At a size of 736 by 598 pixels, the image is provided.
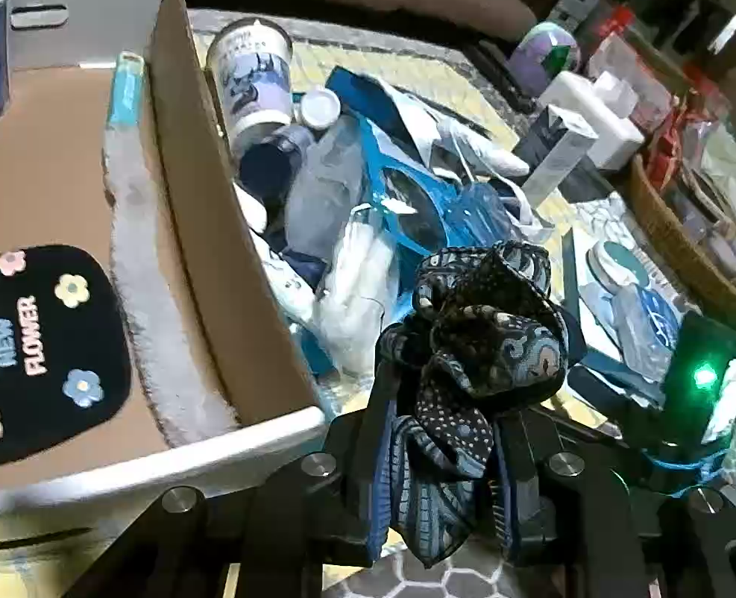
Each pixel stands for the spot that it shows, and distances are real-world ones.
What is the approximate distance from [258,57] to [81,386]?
0.286 metres

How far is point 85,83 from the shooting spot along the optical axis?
1.076 ft

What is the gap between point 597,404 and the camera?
0.296 meters

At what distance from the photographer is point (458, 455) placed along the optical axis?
8.9cm

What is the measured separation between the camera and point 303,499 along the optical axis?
0.240 ft

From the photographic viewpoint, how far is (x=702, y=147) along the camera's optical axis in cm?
63.4

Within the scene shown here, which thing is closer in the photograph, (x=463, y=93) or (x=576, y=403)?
(x=576, y=403)

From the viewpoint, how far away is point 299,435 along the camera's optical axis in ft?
0.473

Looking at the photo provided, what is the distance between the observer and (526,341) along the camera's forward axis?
96mm

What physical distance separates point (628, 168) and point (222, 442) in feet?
2.434

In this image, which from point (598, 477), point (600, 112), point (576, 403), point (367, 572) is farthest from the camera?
point (600, 112)

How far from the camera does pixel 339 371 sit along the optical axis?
0.878 feet

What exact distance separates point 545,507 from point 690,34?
3.524 metres

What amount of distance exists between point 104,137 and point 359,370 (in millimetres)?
268

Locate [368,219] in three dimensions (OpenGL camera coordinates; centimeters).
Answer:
(0.0, 4.7, -27.1)

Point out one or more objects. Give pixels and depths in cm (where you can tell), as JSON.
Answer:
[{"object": "patterned scarf", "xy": [474, 346], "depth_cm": 9.9}, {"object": "black flower-printed pouch", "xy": [0, 354]}, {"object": "cardboard box", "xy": [198, 209], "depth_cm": 23.4}]

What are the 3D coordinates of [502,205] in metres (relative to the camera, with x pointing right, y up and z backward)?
(0.098, 0.068, -0.321)

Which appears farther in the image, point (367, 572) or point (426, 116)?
point (426, 116)
